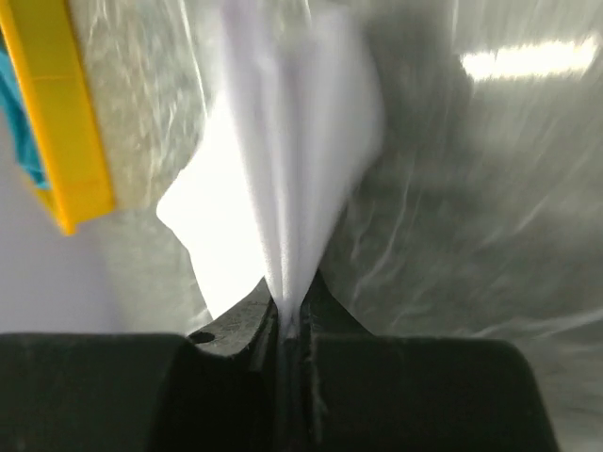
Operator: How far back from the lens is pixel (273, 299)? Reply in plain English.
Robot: 103 millimetres, roughly.
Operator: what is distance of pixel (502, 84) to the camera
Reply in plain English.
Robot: Somewhere near 117 millimetres.
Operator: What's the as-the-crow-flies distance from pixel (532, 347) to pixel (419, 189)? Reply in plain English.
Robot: Roughly 71 millimetres in a straight line.
